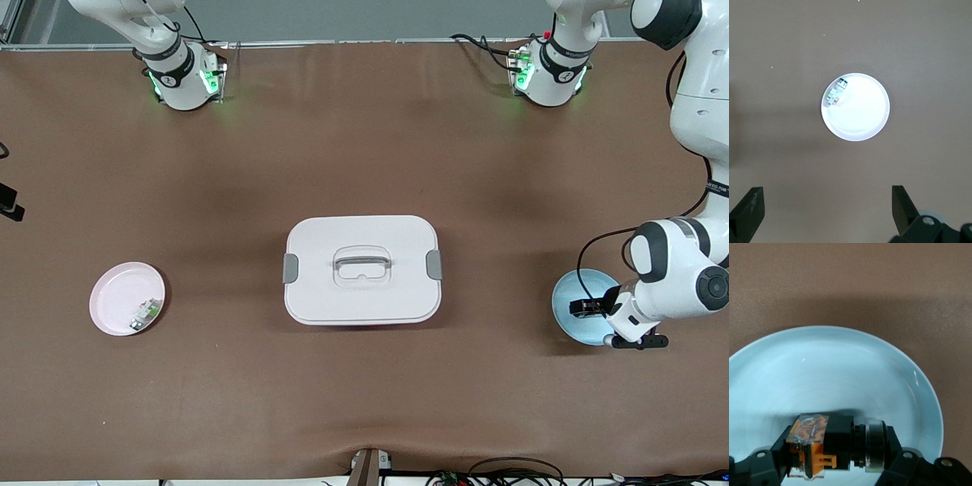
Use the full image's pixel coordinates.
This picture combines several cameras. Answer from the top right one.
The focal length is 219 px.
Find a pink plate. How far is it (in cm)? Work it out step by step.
Location: (866, 116)
Edge pixels: (831, 83), (879, 131)
Size in pixels = √((879 - 831)² + (131 - 83)²) = 68 px
Real size ≈ 18.5 cm
Distance from the camera = focal length × real size / size in pixels = 219 × 18.5 / 68 = 59.6 cm
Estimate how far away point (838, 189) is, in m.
0.630
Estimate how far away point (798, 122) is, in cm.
61.2
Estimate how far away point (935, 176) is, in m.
0.620
